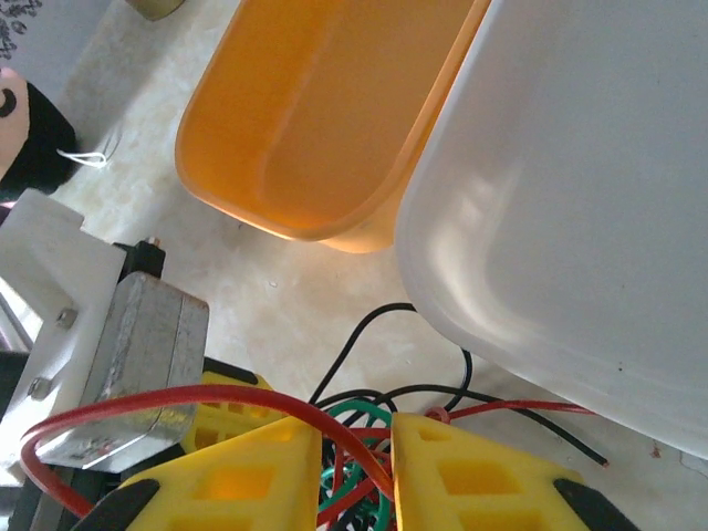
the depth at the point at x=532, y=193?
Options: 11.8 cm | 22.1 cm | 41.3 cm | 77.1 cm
22.1 cm
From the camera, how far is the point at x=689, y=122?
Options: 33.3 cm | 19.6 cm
19.6 cm
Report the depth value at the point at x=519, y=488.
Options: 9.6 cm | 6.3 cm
6.3 cm
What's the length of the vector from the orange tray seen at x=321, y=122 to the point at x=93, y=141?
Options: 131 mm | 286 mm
286 mm
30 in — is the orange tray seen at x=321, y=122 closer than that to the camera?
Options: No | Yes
Yes
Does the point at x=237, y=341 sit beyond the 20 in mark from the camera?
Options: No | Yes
No
